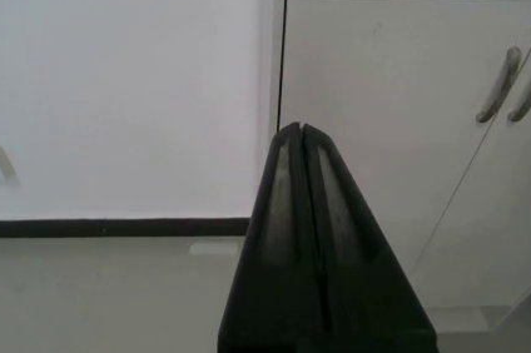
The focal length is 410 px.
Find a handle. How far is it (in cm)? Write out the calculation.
Location: (512, 55)
Opposite edges: (484, 121), (519, 49)
Span in the image = √((519 − 484)² + (121 − 49)²) = 80 px
Physical span ≈ 7.2 cm
Depth = focal length × physical span ÷ span in the image = 410 × 7.2 ÷ 80 = 36.9 cm
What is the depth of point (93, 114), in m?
0.661
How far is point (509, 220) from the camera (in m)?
0.522
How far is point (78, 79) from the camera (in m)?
0.619
